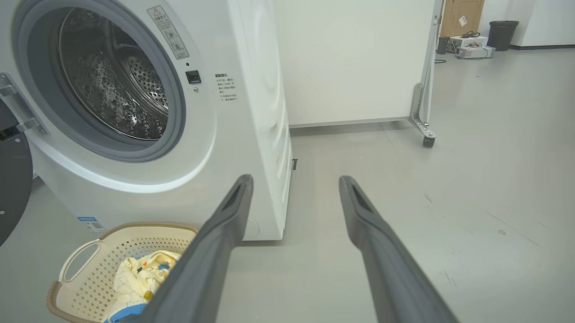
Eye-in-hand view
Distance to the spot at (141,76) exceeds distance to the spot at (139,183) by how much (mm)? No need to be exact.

Roughly 179 millimetres.

